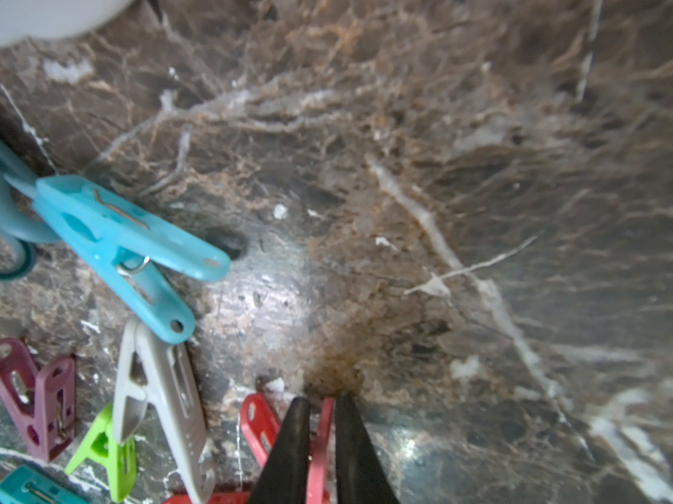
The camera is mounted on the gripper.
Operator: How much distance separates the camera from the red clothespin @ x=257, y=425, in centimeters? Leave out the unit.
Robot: 9
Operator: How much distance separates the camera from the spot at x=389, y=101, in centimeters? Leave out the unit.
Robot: 7
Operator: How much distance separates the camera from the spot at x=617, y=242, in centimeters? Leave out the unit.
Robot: 7
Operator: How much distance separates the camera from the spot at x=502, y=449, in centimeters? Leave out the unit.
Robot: 9
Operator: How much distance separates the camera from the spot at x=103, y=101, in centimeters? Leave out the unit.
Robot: 7
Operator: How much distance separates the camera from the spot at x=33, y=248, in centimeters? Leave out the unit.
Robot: 9
